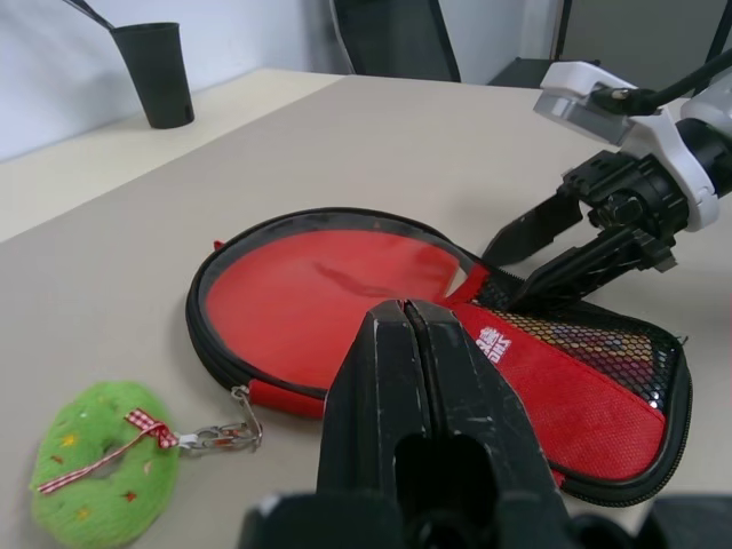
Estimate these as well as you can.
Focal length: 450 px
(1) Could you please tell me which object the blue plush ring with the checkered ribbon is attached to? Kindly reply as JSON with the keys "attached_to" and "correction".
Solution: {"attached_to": "the red and black zippered case, by a metal clasp", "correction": "The plush ring is green, not blue."}
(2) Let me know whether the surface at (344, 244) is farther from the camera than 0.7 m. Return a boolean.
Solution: false
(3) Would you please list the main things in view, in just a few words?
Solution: Zippered case, plush charm, robot grippers, dark cup, table, chair
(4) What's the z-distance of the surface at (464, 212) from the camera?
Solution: The camera depth at the surface at (464, 212) is 0.382 m.
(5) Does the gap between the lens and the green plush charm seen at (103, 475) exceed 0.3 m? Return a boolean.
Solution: false
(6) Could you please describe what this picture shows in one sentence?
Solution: A robot's wrist camera looks over its own black gripper at a red and black zippered case with a green plush charm on a table, while another robot gripper touches the case's mesh side.
